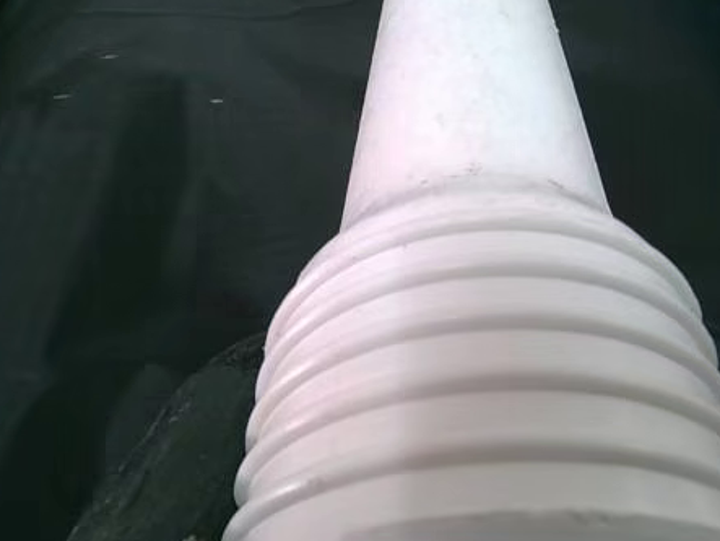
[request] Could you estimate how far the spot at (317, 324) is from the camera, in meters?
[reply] Estimated at 0.062 m.
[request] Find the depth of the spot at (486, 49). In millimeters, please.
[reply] It's about 96 mm away.
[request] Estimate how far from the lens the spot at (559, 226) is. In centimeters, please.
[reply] It's about 6.1 cm away.
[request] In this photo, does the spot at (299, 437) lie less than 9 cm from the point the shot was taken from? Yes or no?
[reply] Yes
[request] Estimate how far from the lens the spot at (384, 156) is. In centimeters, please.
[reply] The spot at (384, 156) sits about 8.6 cm away.
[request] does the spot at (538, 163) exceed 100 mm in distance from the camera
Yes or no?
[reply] No
